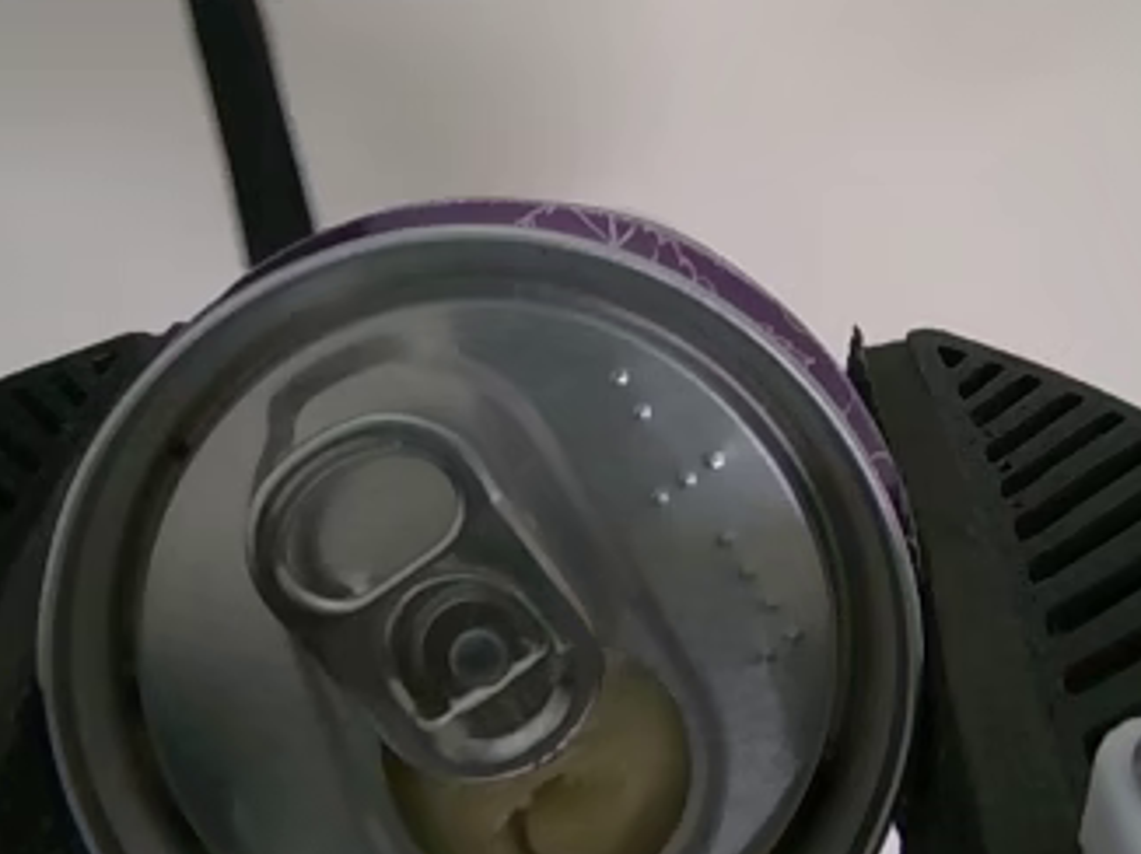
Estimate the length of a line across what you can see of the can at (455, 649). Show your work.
Actual size ≈ 5.3 cm
Endpoints: (40, 649), (918, 649)
Size in the image = 918 - 40 = 878 px
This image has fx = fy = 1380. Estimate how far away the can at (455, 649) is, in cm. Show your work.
Depth = focal length · actual size / size in the image = 1380 · 5.3 / 878 = 8.3 cm
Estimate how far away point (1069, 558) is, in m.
0.088
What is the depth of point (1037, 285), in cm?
35.7
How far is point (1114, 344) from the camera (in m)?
0.356
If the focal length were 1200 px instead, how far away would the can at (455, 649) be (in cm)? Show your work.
Depth = focal length · actual size / size in the image = 1200 · 5.3 / 878 = 7.2 cm
